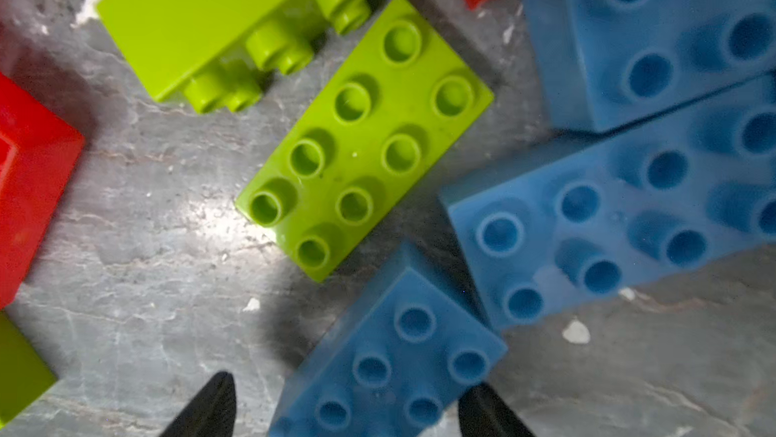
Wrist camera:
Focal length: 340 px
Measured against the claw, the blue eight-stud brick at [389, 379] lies right.
